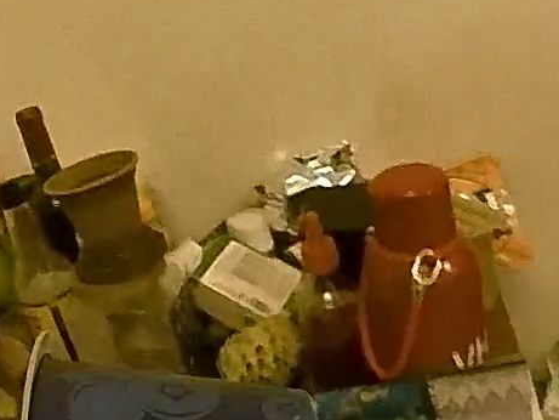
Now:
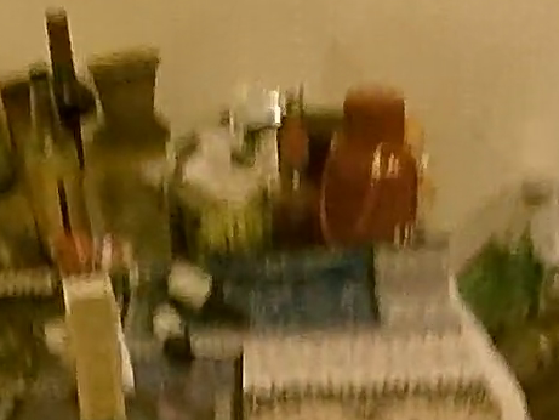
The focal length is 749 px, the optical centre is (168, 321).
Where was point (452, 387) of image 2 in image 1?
out of view
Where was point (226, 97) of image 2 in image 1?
[261, 169]
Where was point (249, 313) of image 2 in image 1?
out of view
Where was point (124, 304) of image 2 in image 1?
out of view
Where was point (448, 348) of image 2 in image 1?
out of view
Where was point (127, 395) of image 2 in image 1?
out of view
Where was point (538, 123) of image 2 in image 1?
out of view
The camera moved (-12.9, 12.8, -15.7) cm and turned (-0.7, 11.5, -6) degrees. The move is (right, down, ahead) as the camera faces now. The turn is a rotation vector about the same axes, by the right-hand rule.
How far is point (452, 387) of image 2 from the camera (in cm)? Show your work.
In image 1: out of view, so can't triangulate
Depth ≈ 62.6 cm
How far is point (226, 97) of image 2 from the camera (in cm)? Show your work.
In image 1: (261, 169)
Lens distortion: too large to triangulate
Depth ≈ 105.1 cm
